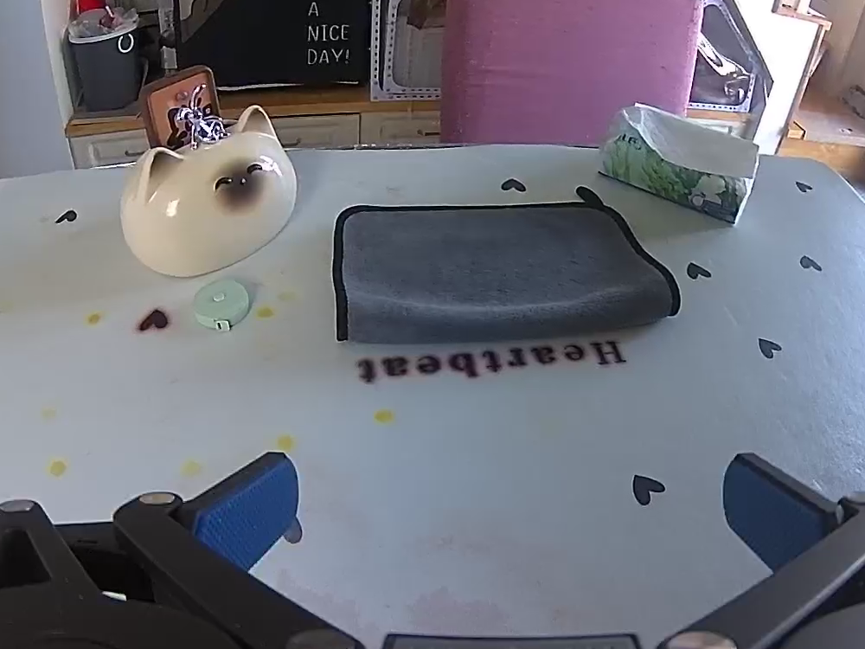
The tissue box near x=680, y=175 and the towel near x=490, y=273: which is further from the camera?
The more distant is the tissue box.
